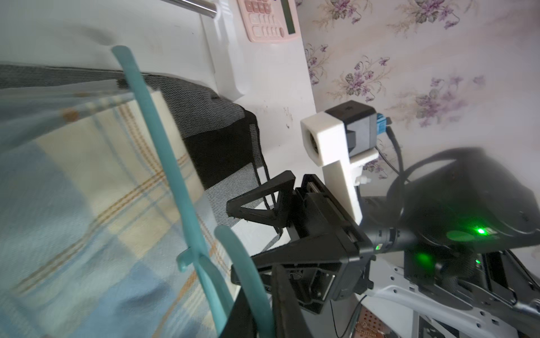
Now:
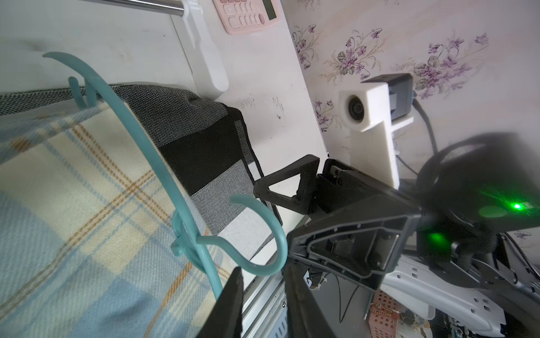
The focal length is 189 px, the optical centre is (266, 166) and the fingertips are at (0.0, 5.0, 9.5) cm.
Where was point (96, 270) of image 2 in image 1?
[120, 251]
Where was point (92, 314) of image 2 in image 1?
[112, 296]
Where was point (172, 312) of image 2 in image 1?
[186, 307]
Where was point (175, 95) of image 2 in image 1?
[199, 91]
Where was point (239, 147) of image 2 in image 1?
[251, 150]
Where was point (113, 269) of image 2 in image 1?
[135, 252]
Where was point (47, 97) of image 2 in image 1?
[79, 75]
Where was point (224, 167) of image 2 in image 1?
[235, 168]
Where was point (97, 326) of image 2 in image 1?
[114, 310]
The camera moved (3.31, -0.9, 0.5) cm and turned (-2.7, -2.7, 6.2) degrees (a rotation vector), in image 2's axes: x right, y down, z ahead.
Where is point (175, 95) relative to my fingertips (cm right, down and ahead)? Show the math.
In image 1: (199, 91)
Lens distortion: small
With the camera's turn undone = (199, 91) rotated by (2.7, 2.7, -6.2) degrees = (200, 89)
Parallax in x = 200 - 175 = 25 px
Pixels from centre = 200 - 266 = -66 px
Depth = (focal length * move right - pixels from centre * move ahead) / parallax = (189 * 3.31 - (-66) * 0.5) / 25 = (625.59 - (-33)) / 25 = 658.59 / 25 = 26.3 cm
Right of the camera ~ -12.8 cm
Down from the camera ~ -9.3 cm
From the fingertips = (right, down, depth) - fingertips = (-12.8, -9.3, 26.3) - (0.0, 5.0, 9.5) = (-12.8, -14.3, 16.8) cm
Would closing now pinch that exact spot? no
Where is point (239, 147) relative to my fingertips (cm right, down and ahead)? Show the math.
In image 1: (251, 150)
Lens distortion: small
With the camera's turn undone = (251, 150) rotated by (2.7, 2.7, -6.2) degrees = (258, 142)
Parallax in x = 258 - 239 = 19 px
Pixels from centre = 258 - 266 = -8 px
Depth = (focal length * move right - pixels from centre * move ahead) / parallax = (189 * 3.31 - (-8) * 0.5) / 19 = (625.59 - (-4)) / 19 = 629.59 / 19 = 33.1 cm
Right of the camera = (x - centre x) * depth / focal length = (239 - 266) * 33.1 / 189 = -4.7 cm
Down from the camera = (y - centre y) * depth / focal length = (147 - 166) * 33.1 / 189 = -3.3 cm
From the fingertips = (right, down, depth) - fingertips = (-4.7, -3.3, 33.1) - (0.0, 5.0, 9.5) = (-4.7, -8.3, 23.6) cm
Would closing now pinch that exact spot? no
